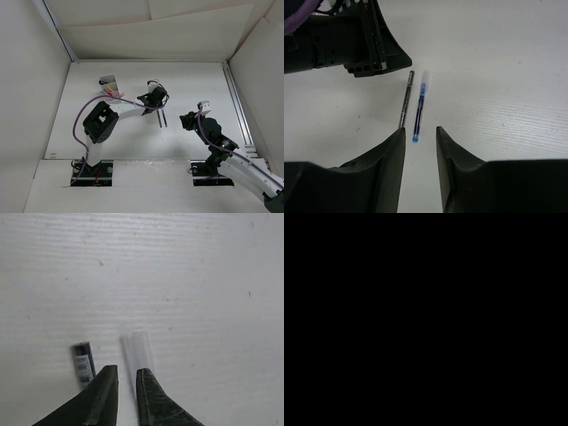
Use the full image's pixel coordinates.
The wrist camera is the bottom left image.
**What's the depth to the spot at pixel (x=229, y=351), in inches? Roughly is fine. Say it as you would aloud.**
Nine inches.

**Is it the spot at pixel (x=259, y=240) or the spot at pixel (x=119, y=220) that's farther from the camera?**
The spot at pixel (x=259, y=240).

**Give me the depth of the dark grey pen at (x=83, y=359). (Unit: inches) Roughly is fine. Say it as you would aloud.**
Seven inches.

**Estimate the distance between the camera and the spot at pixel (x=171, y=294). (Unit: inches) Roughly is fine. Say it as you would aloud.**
Eight inches.

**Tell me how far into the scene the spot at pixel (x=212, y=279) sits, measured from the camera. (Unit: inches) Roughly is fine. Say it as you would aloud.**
Eight inches.

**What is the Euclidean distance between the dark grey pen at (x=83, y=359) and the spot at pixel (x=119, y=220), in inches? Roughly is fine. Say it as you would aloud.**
Three inches.

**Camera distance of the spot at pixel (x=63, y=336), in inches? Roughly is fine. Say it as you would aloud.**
Seven inches.

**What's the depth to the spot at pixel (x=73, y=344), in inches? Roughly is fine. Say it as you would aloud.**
Seven inches.

